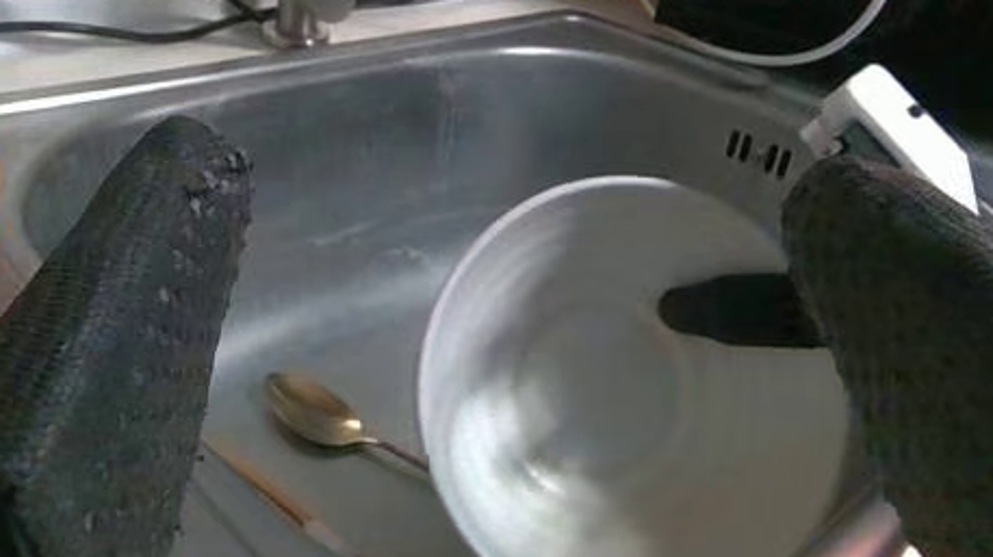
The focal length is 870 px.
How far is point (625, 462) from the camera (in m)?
0.34
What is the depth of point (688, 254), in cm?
33.7
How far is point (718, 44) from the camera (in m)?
0.68
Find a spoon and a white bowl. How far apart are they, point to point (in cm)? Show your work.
Spoon: at (306, 408), depth ≈ 48.6 cm
White bowl: at (629, 467), depth ≈ 33.8 cm
Gap across the image ≈ 14.9 cm
Depth gap = 48.6 − 33.8 = 14.8 cm
Straight-line distance = √(gap across the image² + depth gap²) = √(14.9² + 14.8²) = 21.0 cm
